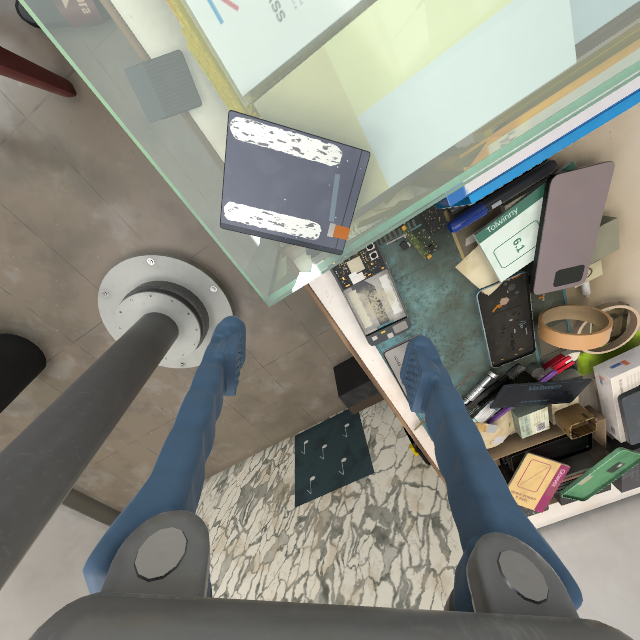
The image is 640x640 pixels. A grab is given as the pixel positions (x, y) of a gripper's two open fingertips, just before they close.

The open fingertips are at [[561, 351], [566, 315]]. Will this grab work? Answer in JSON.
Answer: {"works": true}

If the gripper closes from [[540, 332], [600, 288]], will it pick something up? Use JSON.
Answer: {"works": false, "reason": "misses"}

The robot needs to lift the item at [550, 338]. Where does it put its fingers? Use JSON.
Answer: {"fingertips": [[551, 350], [609, 309]]}

